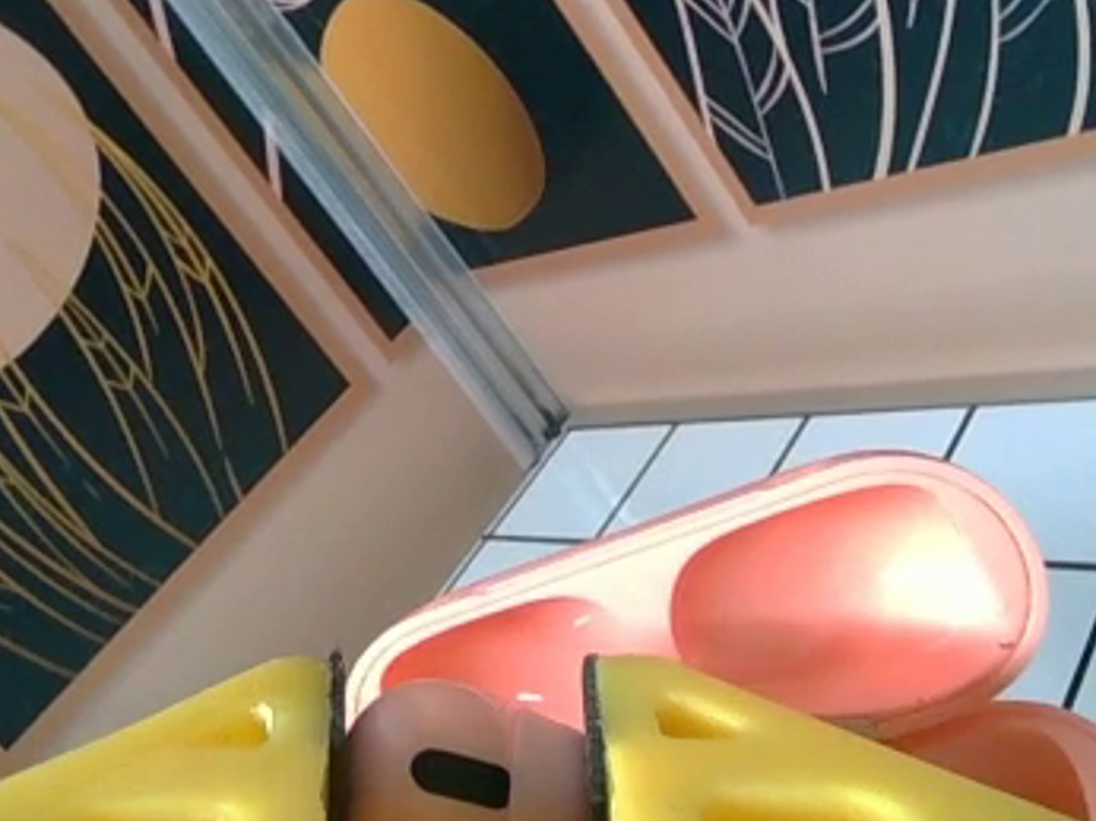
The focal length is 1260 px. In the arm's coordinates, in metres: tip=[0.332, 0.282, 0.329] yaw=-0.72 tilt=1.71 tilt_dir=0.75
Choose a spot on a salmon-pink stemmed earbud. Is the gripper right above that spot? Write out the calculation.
Salmon-pink stemmed earbud: at (467, 781)
Going straight down, the gripper lands at: (470, 731)
Offset right in the picture ≈ 0.001 m
Offset up in the picture ≈ -0.010 m
Picture right, in the arm's axes = (cos(yaw), sin(yaw)) = (cos(-0.72), sin(-0.72)) = (0.752, -0.659)
Picture up, in the arm's axes = (-sin(yaw), cos(yaw)) = (0.659, 0.752)
Move = offset right × picture right + offset up × picture up = 0.001 × (0.752, -0.659) + (-0.010) × (0.659, 0.752) = (-0.006, -0.008) m
New position = tip + move = (0.332, 0.282) + (-0.006, -0.008) = (0.326, 0.274) m
Length of the move = √((-0.006)² + (-0.008)²) = 0.010 m
Lined up (within 0.02 m)? 0.010 < 0.02, so yes
